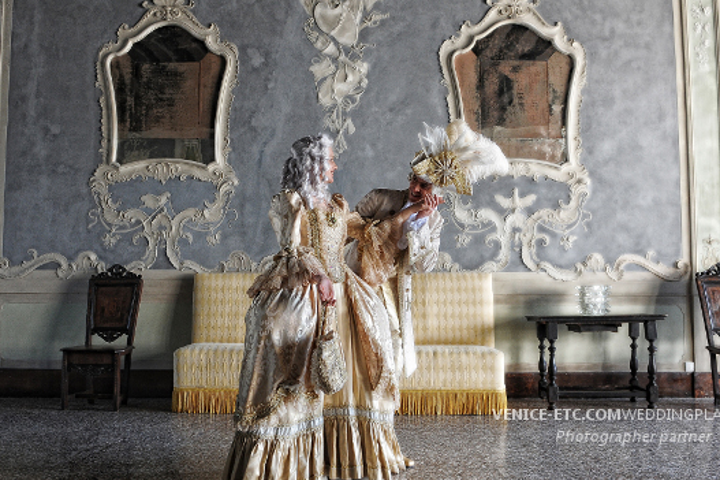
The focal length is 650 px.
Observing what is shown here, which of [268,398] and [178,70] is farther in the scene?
[178,70]

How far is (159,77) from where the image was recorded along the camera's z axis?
6027 mm

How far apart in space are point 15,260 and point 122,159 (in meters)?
1.33

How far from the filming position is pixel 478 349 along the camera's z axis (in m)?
5.06

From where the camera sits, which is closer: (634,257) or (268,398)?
(268,398)

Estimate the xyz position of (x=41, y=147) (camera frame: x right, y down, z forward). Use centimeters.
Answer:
(-294, -86, 603)

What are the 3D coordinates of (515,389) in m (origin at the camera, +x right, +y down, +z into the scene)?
(1.36, 1.30, 5.62)

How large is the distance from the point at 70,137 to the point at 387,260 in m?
4.19

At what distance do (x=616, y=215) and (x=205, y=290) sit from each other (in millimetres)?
3702

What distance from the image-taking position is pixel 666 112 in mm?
5879

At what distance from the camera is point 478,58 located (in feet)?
19.4

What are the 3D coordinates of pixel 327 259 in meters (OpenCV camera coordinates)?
(-0.15, 0.09, 2.88)

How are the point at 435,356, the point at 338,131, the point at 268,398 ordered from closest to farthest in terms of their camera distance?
the point at 268,398 → the point at 435,356 → the point at 338,131

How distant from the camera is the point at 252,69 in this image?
6.02m

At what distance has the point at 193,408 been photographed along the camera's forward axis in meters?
5.03

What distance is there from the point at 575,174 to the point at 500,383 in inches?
82.0

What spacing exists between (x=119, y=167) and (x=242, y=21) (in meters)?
1.76

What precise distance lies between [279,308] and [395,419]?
2291 mm

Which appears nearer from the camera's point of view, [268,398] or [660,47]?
[268,398]

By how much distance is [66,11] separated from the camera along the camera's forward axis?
613 centimetres

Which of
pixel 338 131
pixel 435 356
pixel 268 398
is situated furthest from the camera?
pixel 338 131

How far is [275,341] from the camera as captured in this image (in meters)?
2.69

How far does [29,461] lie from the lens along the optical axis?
3.40 meters
